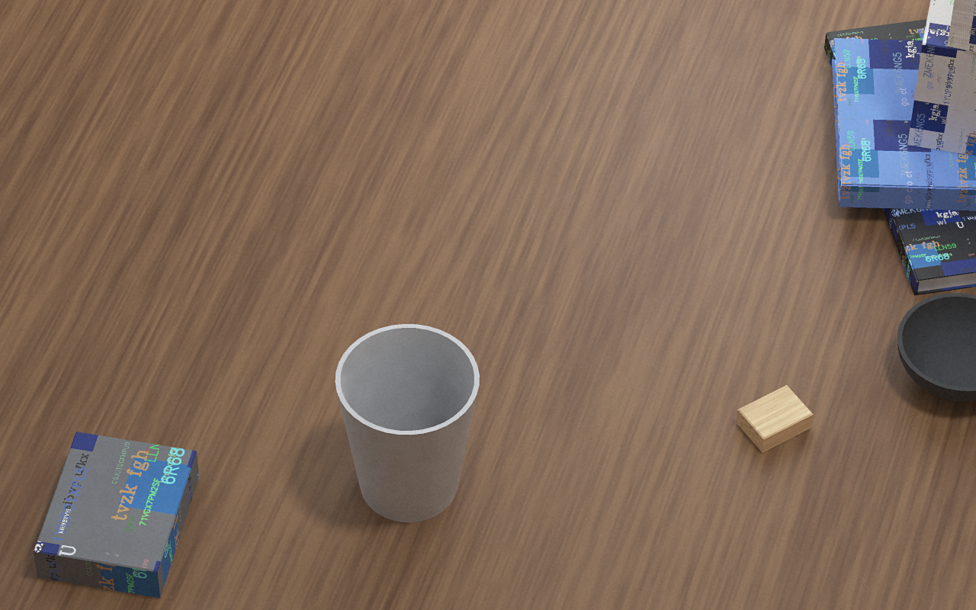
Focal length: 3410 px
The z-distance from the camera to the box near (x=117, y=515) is 207 cm.
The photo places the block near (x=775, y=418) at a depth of 214 cm.
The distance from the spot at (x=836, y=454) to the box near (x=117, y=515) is 45 cm.
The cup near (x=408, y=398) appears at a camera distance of 211 cm.
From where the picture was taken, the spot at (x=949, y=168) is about 226 cm away.
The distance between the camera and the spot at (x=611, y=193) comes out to 229 cm.
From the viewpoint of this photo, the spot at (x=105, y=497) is 208 cm away.
